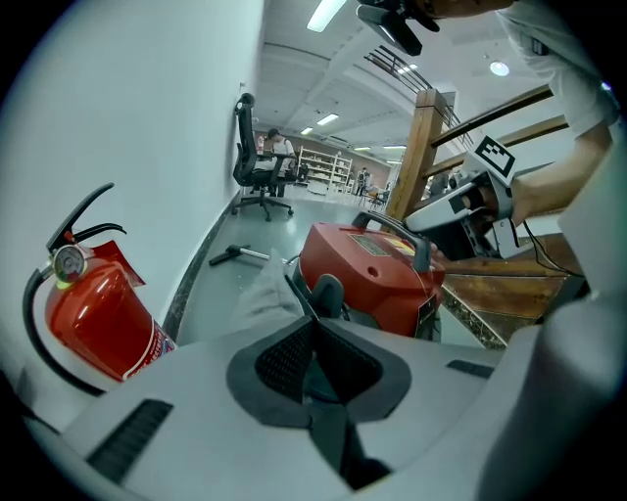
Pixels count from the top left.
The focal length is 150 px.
[INFO] nearer of the point at 360,215 and the point at 207,204: The point at 360,215
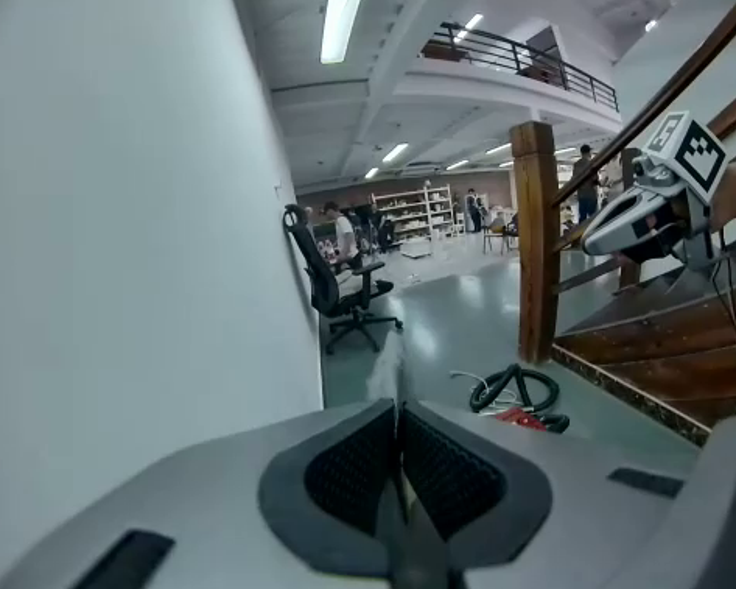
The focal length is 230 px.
[INFO] nearer of the point at 375,306 and the point at 245,201: The point at 245,201
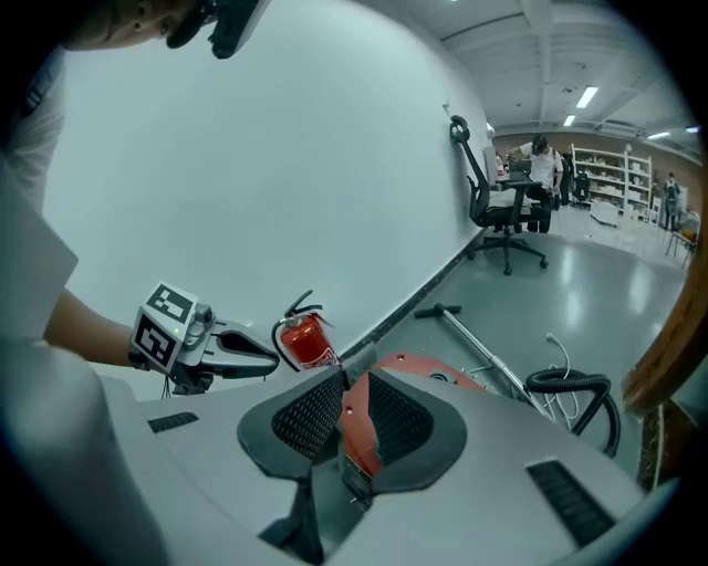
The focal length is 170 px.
[INFO] nearer of the point at 399,258 and the point at 420,418: The point at 420,418
